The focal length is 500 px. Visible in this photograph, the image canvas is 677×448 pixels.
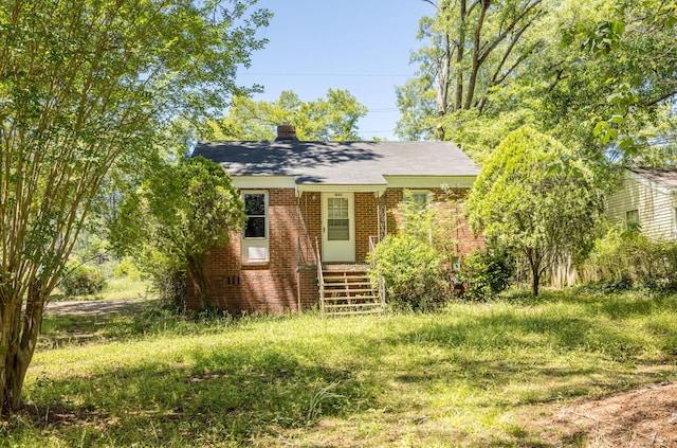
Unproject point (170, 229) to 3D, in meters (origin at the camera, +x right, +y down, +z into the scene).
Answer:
(-4.31, 0.14, 12.99)

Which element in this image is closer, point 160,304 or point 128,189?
point 128,189

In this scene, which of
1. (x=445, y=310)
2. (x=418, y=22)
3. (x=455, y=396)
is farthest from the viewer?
(x=418, y=22)

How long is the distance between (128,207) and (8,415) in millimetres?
3374

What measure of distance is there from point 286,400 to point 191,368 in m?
2.36

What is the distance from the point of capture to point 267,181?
601 inches

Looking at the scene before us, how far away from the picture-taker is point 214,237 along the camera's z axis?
43.4 ft

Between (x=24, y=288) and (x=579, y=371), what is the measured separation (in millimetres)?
6865

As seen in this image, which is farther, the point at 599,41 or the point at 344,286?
the point at 344,286

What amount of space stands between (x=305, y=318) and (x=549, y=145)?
7889mm

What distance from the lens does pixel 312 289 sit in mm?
14891

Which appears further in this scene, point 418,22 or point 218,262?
point 418,22

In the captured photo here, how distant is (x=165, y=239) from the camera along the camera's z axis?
1314cm

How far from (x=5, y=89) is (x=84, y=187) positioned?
1246 millimetres

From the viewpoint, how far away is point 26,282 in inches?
215

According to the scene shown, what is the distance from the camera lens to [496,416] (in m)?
4.93

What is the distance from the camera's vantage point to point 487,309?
39.6 ft

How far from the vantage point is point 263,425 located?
5.07 metres

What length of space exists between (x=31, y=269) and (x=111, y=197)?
9.54 feet

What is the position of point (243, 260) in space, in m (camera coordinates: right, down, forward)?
(-2.84, 1.08, 15.14)

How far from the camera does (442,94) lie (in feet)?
96.2

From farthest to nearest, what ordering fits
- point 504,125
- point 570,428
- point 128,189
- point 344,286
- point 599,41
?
1. point 504,125
2. point 344,286
3. point 128,189
4. point 570,428
5. point 599,41

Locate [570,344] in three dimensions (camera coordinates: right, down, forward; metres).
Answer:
(3.82, 1.98, 8.30)
